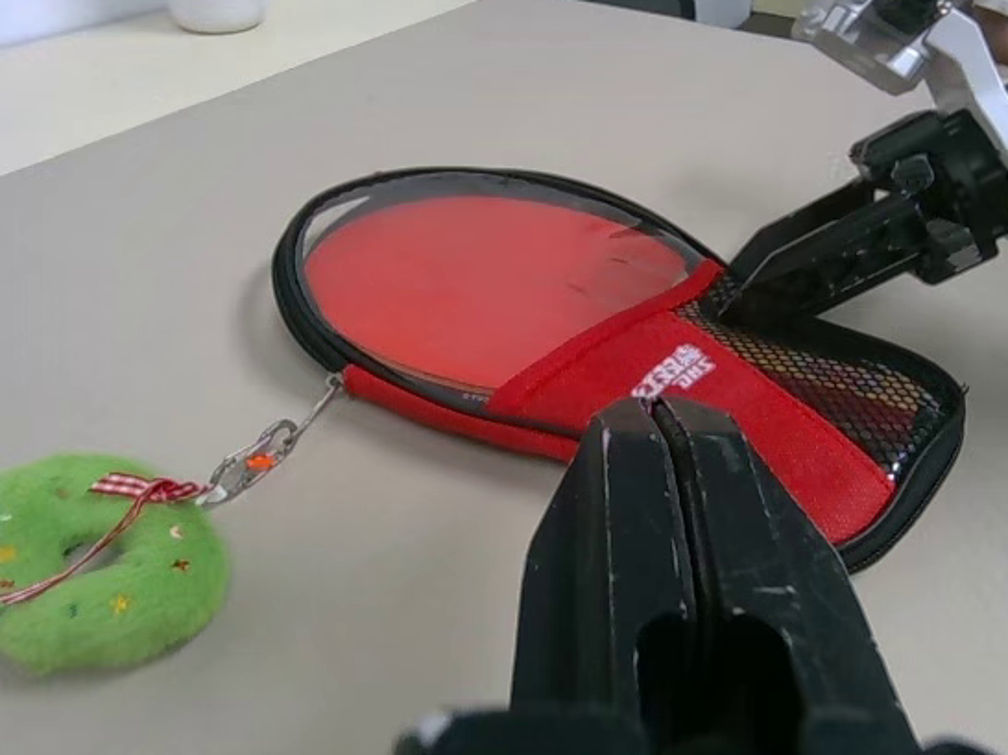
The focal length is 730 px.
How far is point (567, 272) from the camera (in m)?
0.330
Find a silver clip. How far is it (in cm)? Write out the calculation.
Position in the image: (255, 458)
Endpoints: (197, 503), (343, 390)
Size in the image = √((343 − 197)² + (503 − 390)²) = 185 px
Real size ≈ 6.3 cm
Depth = focal length × real size ÷ size in the image = 730 × 6.3 ÷ 185 = 24.9 cm
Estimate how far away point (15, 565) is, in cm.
18.8
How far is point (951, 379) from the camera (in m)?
0.272
